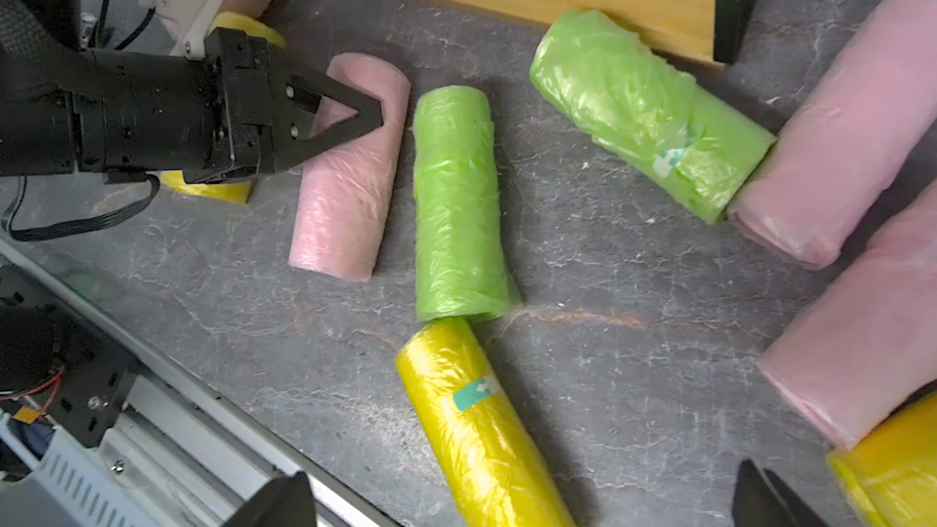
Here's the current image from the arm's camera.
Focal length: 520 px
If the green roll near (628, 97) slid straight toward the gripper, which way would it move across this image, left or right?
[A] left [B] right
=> [A] left
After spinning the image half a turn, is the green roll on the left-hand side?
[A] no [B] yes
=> [B] yes
